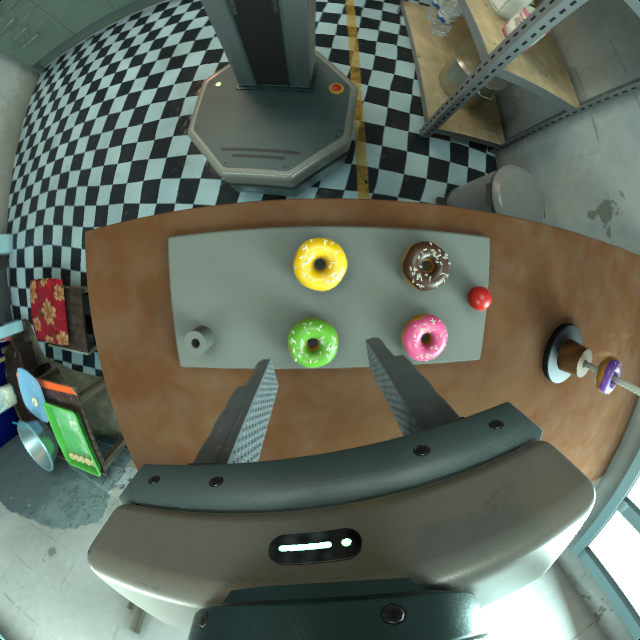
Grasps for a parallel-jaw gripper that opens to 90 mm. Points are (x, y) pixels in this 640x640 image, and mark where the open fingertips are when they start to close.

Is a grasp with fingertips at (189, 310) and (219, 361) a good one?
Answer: Yes

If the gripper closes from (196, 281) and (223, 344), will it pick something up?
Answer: No

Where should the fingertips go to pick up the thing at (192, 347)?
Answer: [[188, 319], [215, 356]]

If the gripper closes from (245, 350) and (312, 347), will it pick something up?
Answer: No

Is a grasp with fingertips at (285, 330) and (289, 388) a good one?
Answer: No

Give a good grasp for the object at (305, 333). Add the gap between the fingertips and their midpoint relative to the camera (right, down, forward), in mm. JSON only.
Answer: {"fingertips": [[278, 339], [347, 339]], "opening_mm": 66, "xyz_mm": [-7, 19, 259]}

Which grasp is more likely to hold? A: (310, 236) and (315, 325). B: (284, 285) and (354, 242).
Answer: B

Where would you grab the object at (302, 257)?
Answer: [[300, 295], [340, 232]]

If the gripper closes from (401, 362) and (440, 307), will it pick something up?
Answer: Yes

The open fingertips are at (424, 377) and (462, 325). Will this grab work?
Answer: No

